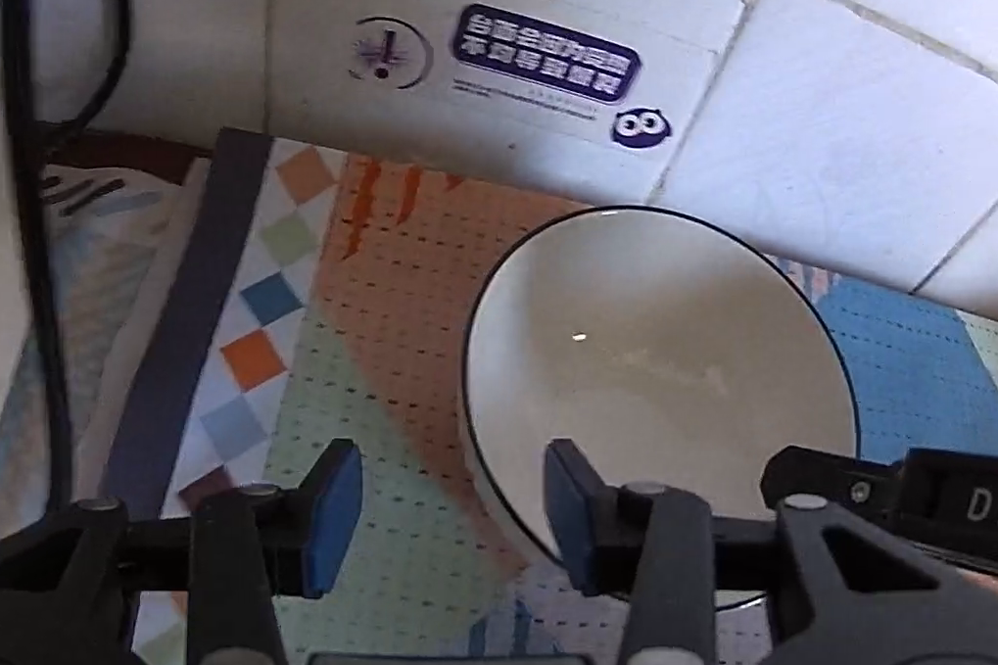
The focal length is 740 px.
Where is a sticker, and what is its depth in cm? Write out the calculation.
Pixel: (541, 58)
Edges: (456, 28), (633, 80)
Apparent size = √((633 - 456)² + (80 - 28)²) = 184 px
Real size ≈ 6.3 cm
Distance from the camera = focal length · real size / apparent size = 740 · 6.3 / 184 = 25.3 cm
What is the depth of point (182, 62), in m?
0.25
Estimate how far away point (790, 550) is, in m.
0.08
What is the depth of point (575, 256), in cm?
21.2
